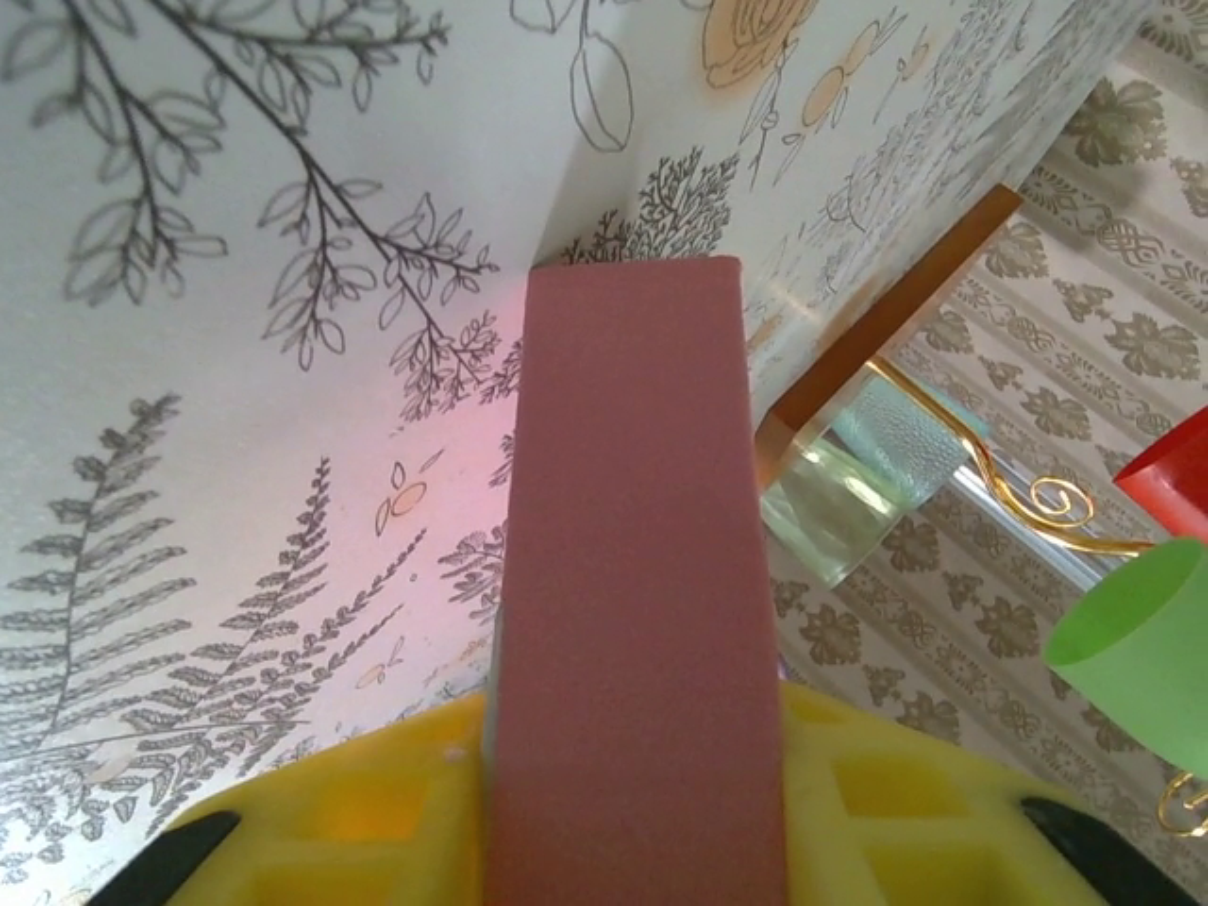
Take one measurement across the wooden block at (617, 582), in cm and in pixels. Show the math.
True size ≈ 2.8 cm
Edge pixels: (504, 582), (767, 582)
Size in pixels = 767 - 504 = 263 px
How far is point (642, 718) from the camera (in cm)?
7.1
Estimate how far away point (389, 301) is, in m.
0.081
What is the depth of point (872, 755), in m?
0.071
